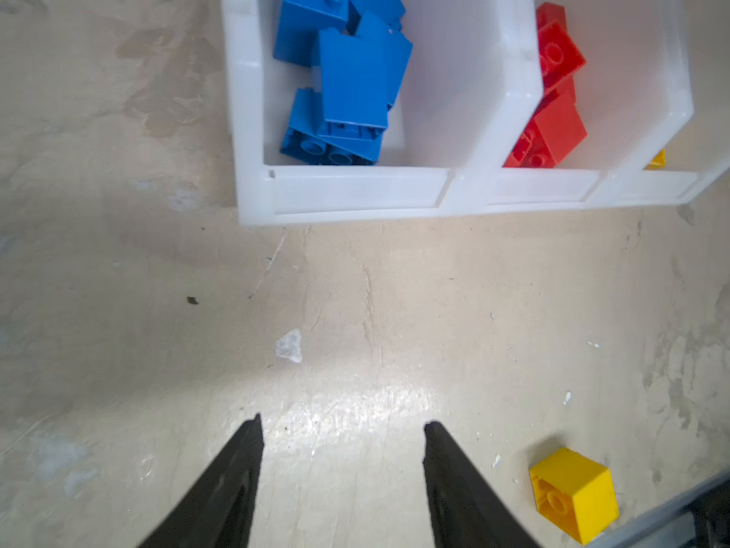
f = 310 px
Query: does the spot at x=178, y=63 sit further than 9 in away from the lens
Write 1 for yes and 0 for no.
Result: 0
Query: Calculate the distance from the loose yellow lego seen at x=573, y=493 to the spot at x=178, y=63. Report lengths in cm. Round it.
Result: 33 cm
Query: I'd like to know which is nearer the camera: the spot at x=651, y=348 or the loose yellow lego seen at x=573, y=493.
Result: the loose yellow lego seen at x=573, y=493
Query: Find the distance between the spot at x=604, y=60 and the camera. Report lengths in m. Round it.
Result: 0.21 m
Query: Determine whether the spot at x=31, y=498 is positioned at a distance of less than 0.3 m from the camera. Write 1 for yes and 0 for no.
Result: 1
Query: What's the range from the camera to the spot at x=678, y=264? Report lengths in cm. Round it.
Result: 32 cm
